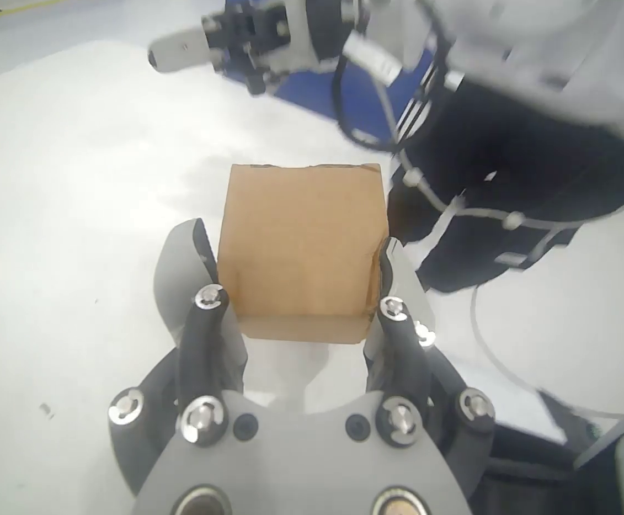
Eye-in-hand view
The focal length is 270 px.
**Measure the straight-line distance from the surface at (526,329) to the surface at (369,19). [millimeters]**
~1617 millimeters

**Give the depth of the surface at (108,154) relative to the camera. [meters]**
~0.291 meters

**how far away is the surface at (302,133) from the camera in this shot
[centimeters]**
~43.0 centimeters

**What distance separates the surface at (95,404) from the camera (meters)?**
~0.168 meters

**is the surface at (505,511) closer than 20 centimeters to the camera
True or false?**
false

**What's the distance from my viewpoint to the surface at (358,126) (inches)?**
~20.2 inches

